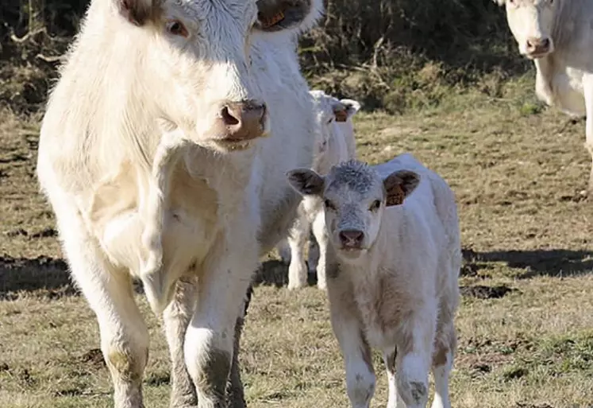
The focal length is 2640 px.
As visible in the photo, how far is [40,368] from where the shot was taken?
53.3 ft

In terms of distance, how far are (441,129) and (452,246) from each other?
22247mm

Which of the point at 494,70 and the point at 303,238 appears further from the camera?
the point at 494,70

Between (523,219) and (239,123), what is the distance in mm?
19110

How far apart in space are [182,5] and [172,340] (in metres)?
4.01

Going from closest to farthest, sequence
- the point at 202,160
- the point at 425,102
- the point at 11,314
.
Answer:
the point at 202,160 → the point at 11,314 → the point at 425,102

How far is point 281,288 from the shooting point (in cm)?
2273

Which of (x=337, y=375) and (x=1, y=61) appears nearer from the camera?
(x=337, y=375)

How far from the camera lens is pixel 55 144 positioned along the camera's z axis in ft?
38.1

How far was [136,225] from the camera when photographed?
11172 mm

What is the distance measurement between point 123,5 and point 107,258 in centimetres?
196

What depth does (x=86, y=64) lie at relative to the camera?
11516 mm

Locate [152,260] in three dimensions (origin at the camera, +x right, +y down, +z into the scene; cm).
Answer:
(-61, 24, 1120)

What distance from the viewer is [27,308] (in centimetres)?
2075

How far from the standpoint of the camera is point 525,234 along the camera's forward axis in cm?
2683

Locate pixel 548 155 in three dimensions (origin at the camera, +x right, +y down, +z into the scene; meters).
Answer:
(3.19, -0.61, 33.47)

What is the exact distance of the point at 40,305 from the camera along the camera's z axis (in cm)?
2092

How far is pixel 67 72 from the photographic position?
11961mm

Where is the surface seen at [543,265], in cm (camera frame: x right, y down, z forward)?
(224, 55, 2391)

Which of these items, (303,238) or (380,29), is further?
(380,29)

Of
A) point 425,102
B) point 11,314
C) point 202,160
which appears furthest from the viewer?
point 425,102

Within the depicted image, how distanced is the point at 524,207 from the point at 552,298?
30.3 ft

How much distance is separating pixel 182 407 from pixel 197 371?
1.81 meters
